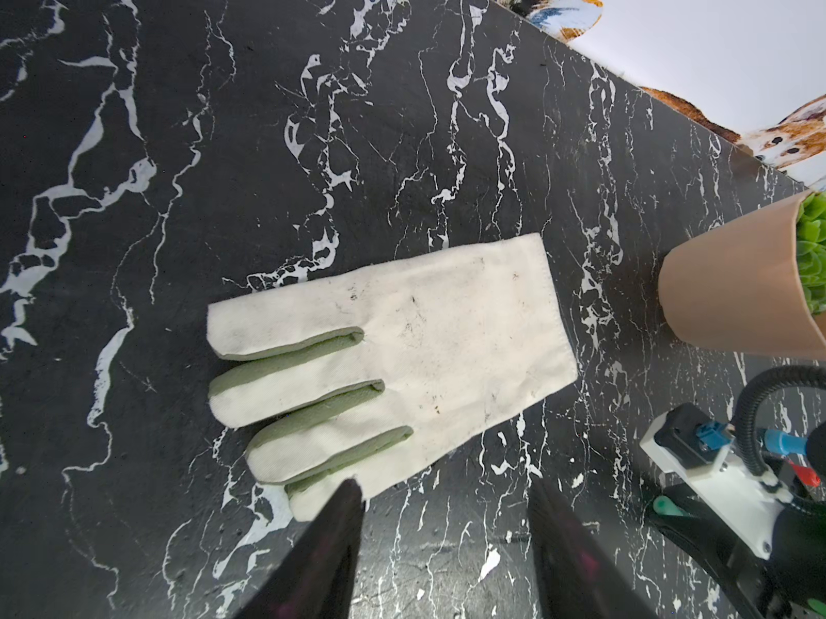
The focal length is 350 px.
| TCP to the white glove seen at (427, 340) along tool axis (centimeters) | 14.7 |
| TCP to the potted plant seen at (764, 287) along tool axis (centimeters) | 19.1 |
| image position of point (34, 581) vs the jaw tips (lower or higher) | lower |
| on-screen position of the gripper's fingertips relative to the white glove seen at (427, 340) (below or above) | below |
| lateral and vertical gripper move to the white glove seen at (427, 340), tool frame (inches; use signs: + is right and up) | (-0.6, -1.8) |
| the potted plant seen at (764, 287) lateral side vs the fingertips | right |
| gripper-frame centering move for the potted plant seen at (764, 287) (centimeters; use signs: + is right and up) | (25.4, -2.7) |
